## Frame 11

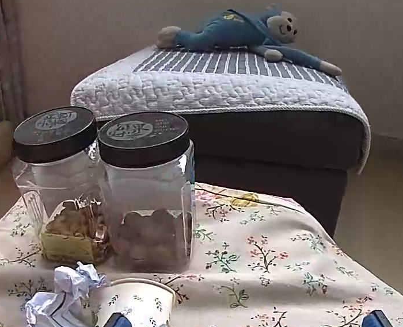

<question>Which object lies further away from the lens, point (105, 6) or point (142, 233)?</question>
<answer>point (105, 6)</answer>
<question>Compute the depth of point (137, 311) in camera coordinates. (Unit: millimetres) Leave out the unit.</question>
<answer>281</answer>
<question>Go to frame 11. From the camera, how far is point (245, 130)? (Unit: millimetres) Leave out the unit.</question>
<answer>618</answer>
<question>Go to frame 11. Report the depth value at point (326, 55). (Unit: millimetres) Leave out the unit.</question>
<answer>1136</answer>
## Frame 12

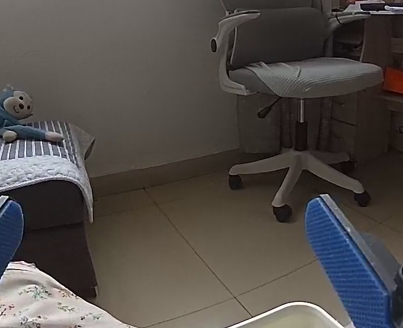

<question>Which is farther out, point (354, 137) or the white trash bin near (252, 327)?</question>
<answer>point (354, 137)</answer>
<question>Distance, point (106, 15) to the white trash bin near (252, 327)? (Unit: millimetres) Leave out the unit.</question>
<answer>1173</answer>
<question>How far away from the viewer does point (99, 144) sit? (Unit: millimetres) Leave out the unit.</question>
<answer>1357</answer>
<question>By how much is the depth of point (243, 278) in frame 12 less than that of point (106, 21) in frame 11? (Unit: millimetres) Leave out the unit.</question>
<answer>244</answer>
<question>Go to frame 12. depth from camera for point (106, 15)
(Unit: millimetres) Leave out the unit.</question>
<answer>1205</answer>
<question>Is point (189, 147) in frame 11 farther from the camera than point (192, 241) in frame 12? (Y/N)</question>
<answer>N.</answer>
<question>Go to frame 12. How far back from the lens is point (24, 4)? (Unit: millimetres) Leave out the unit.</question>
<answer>1055</answer>
